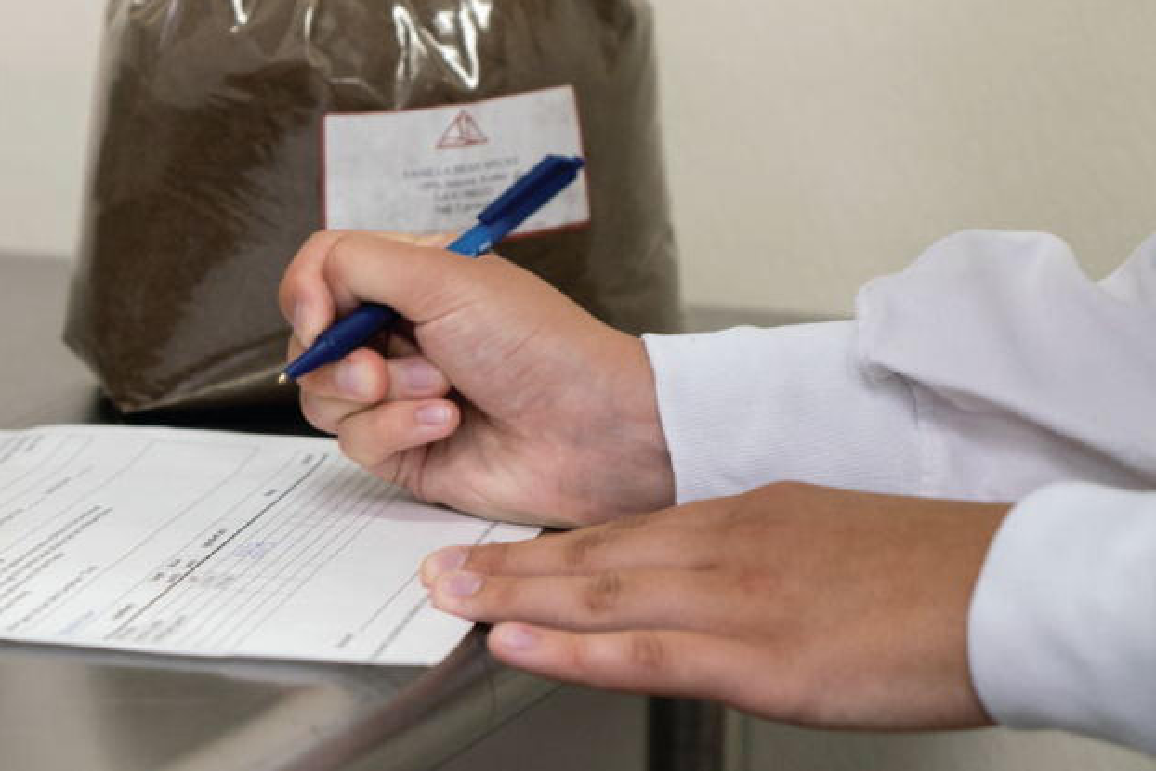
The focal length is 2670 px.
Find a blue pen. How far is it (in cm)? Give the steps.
Position in the image: (467, 244)
Endpoints: (277, 379), (578, 156)
Span in the image = √((578 − 277)² + (379 − 156)²) = 375 px
Physical span ≈ 13.0 cm
Depth = focal length × physical span ÷ span in the image = 2670 × 13.0 ÷ 375 = 92.6 cm
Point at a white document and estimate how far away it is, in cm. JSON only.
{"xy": [134, 545], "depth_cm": 82.1}
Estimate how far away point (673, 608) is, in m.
0.753
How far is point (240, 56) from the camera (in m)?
0.967
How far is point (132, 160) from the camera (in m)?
0.991
